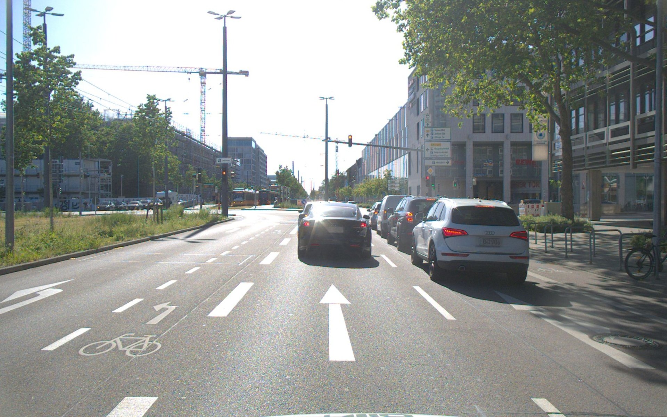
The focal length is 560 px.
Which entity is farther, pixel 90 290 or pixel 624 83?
pixel 624 83

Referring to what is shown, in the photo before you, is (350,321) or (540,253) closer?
(350,321)

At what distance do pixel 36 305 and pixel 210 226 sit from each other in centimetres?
2119

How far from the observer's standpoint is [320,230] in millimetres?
14489

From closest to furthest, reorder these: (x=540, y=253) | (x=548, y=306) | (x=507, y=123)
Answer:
(x=548, y=306)
(x=540, y=253)
(x=507, y=123)

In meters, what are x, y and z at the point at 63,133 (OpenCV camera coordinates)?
(-8.18, -2.01, 16.66)

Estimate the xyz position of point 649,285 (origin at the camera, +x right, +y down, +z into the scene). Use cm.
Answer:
(630, 155, 1140)

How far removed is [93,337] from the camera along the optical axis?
611 centimetres

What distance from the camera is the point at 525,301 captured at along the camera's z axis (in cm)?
898

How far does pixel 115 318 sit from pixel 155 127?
827 inches

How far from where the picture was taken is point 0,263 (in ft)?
36.3

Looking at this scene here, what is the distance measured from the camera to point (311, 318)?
23.6ft

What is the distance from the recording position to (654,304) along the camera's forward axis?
9180 millimetres

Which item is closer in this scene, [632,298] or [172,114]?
[632,298]

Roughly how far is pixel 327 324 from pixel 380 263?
694 centimetres

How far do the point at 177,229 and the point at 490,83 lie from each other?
753 inches

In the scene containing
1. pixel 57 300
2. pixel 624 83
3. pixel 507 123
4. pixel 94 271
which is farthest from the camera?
pixel 507 123

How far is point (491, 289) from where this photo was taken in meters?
10.1

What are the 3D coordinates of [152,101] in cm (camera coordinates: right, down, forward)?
(-893, -471, 2684)

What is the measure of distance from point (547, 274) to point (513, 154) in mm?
70369

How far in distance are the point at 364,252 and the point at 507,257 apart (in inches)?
202

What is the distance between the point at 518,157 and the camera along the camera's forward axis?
261ft

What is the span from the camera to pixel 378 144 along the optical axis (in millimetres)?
42368
